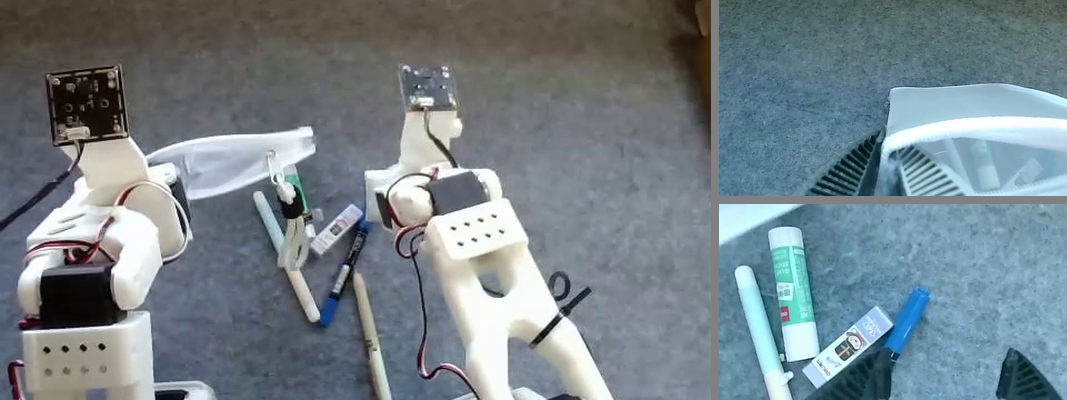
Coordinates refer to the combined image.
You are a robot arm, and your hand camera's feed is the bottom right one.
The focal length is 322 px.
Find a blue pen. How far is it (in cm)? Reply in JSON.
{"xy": [908, 319], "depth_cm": 19.1}
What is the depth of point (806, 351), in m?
0.19
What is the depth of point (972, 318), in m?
0.20
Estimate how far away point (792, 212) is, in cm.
21.6
